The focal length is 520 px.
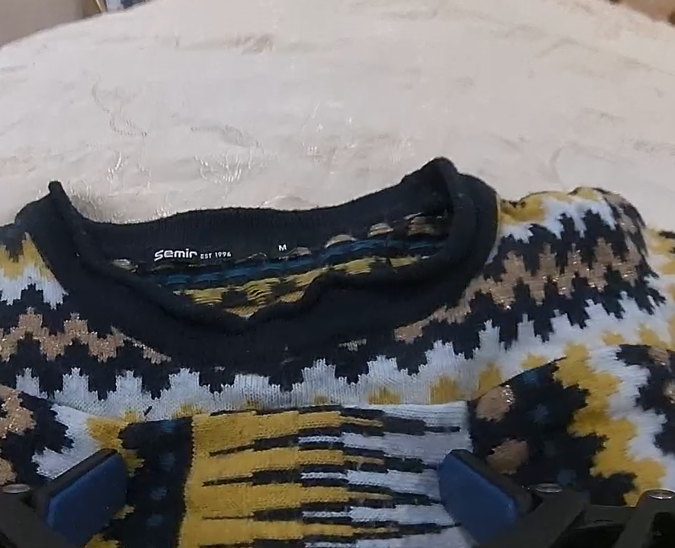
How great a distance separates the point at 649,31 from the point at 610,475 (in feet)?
3.010

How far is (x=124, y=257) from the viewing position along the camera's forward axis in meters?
0.177

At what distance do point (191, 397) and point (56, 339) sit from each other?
49 millimetres

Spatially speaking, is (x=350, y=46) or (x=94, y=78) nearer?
(x=94, y=78)

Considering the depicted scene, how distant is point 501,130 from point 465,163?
74mm

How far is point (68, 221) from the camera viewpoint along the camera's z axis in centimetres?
18.4

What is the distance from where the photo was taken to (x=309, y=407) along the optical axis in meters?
0.133

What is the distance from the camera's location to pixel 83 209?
0.658ft

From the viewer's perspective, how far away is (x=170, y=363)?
0.142 meters

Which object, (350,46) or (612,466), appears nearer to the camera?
(612,466)

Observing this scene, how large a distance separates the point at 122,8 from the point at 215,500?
4.883ft

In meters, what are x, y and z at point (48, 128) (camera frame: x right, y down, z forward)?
(-0.172, -0.095, 0.268)

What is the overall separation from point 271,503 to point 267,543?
0.011 m

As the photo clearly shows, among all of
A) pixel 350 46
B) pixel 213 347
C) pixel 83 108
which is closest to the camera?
pixel 213 347

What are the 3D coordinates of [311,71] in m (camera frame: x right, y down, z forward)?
(-0.016, -0.154, 0.367)

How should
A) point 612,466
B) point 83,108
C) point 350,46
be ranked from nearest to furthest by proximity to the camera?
point 612,466, point 83,108, point 350,46

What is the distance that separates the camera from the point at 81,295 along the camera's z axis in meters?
0.156

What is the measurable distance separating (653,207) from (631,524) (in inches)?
9.20

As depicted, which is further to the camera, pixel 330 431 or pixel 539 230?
pixel 539 230

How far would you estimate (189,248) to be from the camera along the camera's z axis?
0.185 meters

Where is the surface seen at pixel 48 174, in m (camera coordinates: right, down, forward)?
(-0.139, -0.053, 0.220)

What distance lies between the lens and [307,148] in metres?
0.251

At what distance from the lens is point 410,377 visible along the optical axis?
14.5cm
